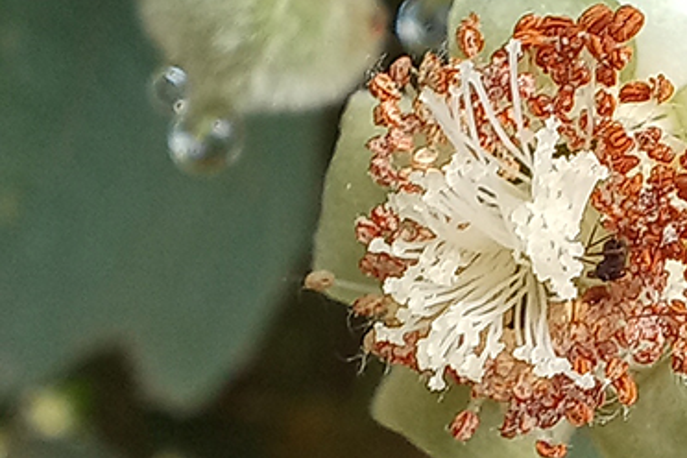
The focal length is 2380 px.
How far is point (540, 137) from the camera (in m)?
0.103
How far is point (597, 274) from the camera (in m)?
0.105
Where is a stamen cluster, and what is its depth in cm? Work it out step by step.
Position in the image: (542, 224)
Opposite edges: (530, 17), (560, 453)
Size in the image = sqrt((560 - 530)**2 + (453 - 17)**2) = 437 px
Real size ~ 1.9 cm
Depth = focal length * real size / size in the image = 2380 * 1.9 / 437 = 10.3 cm
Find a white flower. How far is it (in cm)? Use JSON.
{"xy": [625, 272], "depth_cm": 10.3}
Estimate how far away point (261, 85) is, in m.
0.121
